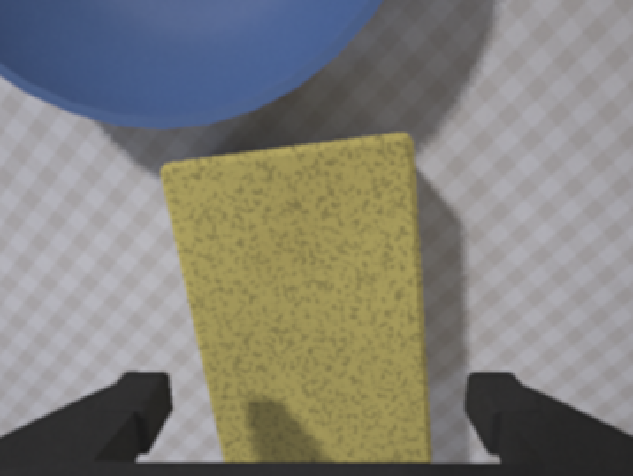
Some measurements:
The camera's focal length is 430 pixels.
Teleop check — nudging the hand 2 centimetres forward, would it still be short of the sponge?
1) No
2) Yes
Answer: 2
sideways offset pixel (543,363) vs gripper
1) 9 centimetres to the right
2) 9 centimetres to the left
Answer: 1
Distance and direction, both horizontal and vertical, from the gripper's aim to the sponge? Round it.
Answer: 0 centimetres to the left, then 1 centimetre up.
